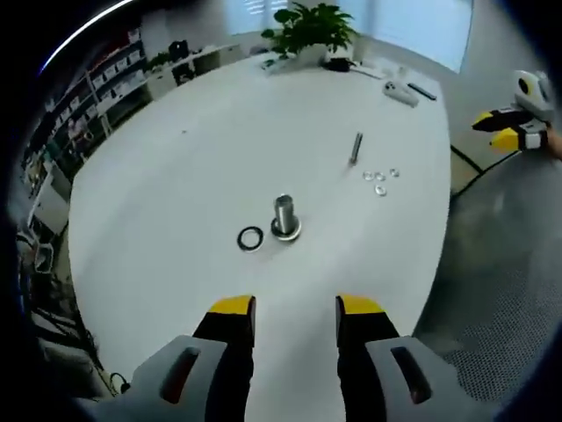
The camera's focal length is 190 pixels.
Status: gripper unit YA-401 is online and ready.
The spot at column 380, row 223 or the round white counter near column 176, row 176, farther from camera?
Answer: the round white counter near column 176, row 176
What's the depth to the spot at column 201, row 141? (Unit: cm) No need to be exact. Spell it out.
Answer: thirty-five centimetres
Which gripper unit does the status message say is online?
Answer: Unit YA-401
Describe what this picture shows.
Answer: A gripper with yellow-tipped black fingers faces a white table with small metal parts on it, in a bright room with shelves in the background.
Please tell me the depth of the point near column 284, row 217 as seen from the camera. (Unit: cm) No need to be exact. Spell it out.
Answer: nineteen centimetres
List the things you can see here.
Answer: A white table, a metal bolt, a dark ring, a thin metal rod, some small rings, a potted plant, shelves and gripper fingers.
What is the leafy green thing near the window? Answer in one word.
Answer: Plant
